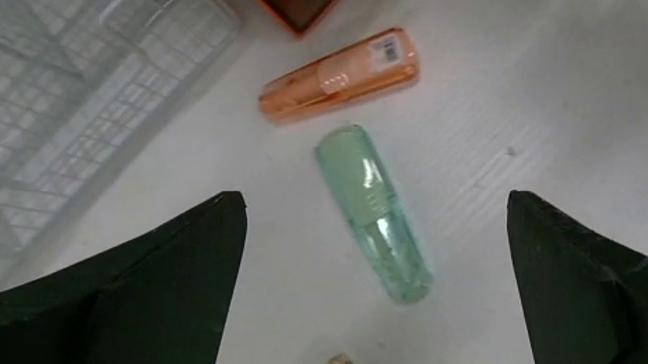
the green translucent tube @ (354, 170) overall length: 0.09 metres
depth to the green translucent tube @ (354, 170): 0.26 metres
